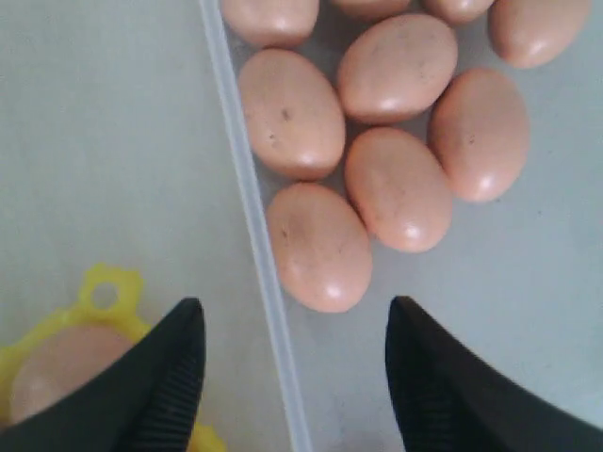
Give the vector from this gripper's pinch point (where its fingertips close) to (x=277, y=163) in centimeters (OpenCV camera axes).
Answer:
(-0.9, -4.9, 6.8)

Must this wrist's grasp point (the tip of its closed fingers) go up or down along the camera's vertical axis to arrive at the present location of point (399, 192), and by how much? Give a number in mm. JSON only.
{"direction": "up", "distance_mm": 37}

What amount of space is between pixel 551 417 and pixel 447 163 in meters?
0.145

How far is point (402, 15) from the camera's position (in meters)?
0.191

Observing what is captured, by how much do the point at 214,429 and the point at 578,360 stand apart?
19.3cm

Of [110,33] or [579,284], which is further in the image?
[579,284]

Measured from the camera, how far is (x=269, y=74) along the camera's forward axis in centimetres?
17.7

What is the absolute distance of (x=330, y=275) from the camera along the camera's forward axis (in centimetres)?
18.5

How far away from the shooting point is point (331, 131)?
0.189 m

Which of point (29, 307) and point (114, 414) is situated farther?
point (29, 307)

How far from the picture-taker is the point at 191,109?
0.220 m

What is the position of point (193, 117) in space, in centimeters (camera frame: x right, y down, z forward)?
(-5.0, -4.2, 22.0)

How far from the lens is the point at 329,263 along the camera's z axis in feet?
0.600

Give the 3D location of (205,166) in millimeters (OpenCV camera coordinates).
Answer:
(-45, -19, 220)

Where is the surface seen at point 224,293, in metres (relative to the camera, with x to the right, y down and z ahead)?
(-0.036, 0.041, 0.220)

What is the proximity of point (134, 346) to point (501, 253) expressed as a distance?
20.6 cm

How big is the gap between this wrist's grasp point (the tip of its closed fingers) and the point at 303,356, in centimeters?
11.3

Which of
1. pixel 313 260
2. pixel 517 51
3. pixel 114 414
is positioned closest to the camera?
pixel 114 414

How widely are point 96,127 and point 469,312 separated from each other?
0.204 metres

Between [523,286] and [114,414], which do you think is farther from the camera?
[523,286]

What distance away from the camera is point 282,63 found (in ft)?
0.587

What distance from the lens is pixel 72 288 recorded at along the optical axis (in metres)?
0.208

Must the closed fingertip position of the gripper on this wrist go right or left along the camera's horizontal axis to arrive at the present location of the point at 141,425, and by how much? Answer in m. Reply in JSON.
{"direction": "left", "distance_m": 0.024}

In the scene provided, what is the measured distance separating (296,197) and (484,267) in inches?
4.74

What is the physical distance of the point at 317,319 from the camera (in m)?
0.227

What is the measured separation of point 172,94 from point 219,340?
117 millimetres

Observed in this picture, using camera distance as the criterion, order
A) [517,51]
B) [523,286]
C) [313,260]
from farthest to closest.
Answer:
1. [523,286]
2. [517,51]
3. [313,260]
